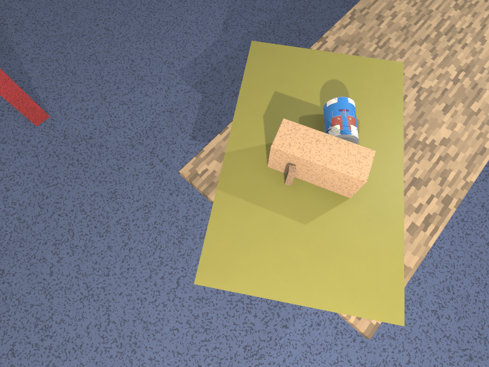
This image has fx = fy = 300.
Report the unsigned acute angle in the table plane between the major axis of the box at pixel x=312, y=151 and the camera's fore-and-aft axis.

67°

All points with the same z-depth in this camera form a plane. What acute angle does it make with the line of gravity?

68°

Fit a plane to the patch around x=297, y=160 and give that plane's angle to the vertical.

0°

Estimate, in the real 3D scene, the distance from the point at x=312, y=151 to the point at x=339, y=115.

13.7 cm

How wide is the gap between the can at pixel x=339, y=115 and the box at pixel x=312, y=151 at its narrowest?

1.7 cm

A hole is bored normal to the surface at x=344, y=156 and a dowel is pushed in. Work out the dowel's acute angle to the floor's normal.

0°

